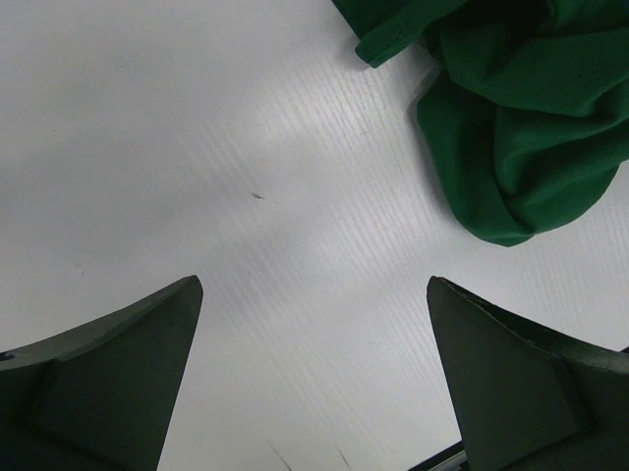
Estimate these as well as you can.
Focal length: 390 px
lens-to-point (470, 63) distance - 190 mm
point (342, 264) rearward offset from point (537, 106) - 79 mm
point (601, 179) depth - 226 mm
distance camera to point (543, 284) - 298 mm
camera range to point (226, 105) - 219 mm
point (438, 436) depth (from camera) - 329 mm
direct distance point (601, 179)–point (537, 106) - 81 mm
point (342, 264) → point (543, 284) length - 162 mm
